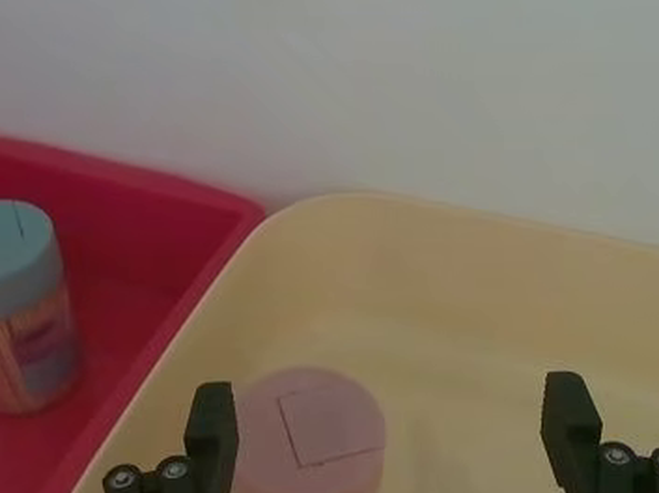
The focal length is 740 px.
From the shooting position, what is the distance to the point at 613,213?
299 mm

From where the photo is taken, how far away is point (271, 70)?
313 millimetres

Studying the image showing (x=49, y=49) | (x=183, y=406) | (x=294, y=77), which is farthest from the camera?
(x=49, y=49)

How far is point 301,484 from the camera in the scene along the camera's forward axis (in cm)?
20.9

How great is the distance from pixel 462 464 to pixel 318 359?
0.266 feet

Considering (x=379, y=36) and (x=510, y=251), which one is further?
(x=510, y=251)

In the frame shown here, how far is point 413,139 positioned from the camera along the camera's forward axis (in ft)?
1.02

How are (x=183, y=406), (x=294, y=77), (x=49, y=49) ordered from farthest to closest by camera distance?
1. (x=49, y=49)
2. (x=294, y=77)
3. (x=183, y=406)

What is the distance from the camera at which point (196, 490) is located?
144 mm

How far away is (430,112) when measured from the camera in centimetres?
30.1

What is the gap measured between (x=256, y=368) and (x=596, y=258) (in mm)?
153

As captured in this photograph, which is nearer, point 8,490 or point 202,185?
point 8,490

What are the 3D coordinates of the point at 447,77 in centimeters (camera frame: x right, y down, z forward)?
(4.7, -6.7, 28.8)

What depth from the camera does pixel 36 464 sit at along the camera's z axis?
301 millimetres

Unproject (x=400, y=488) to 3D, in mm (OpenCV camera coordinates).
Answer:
(29, 99, 301)

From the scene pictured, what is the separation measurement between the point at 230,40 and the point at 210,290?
0.11 meters

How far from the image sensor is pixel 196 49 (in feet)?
1.04

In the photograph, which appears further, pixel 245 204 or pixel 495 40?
pixel 245 204

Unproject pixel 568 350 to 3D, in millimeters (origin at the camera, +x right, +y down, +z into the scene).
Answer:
(111, 48, 336)

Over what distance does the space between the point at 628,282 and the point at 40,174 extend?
0.27 metres

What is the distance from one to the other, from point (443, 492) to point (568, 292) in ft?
0.33

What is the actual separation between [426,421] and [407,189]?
0.339ft

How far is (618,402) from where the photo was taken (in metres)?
0.33
